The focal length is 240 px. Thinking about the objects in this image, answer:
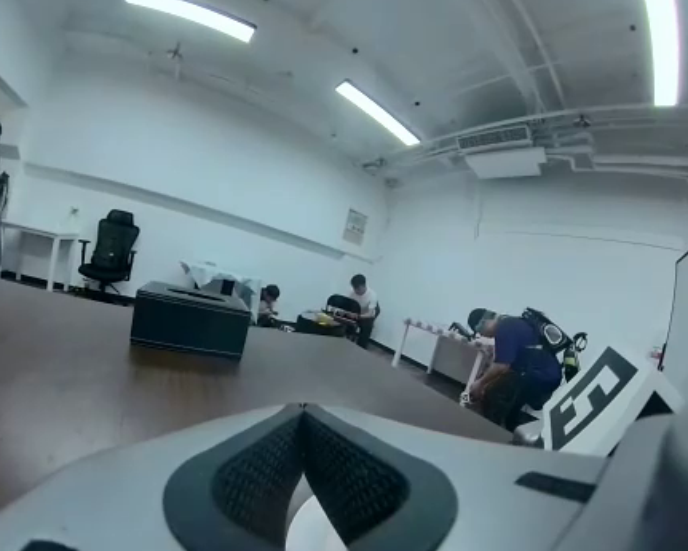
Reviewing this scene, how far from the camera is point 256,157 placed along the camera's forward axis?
10.737ft

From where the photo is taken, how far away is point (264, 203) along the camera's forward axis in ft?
11.383

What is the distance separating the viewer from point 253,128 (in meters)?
3.165

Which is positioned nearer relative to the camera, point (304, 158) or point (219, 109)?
point (219, 109)

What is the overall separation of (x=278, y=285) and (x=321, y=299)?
2.946ft

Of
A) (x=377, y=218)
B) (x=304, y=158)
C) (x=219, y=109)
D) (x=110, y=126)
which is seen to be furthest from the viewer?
(x=377, y=218)

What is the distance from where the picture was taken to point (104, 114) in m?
1.879

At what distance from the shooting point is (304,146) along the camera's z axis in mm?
3702

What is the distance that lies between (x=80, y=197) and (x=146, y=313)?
3.537 metres

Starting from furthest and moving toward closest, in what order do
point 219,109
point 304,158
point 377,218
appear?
point 377,218 → point 304,158 → point 219,109

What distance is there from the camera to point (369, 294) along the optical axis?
11.928 feet

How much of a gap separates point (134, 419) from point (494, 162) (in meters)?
3.902

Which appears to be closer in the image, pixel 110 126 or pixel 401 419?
pixel 401 419

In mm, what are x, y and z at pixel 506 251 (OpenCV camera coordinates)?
(2284, -338, 3170)

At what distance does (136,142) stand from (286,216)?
2441mm

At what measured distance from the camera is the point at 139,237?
2490 mm

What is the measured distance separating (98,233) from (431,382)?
15.920ft

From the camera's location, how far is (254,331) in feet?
2.226

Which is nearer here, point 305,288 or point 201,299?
point 201,299

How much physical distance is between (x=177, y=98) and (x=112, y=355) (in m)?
3.881

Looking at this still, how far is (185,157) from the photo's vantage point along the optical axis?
105.37 inches

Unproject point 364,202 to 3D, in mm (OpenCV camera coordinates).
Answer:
(419, -1410, 4604)

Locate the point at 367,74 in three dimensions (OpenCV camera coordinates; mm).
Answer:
(394, -2540, 2606)
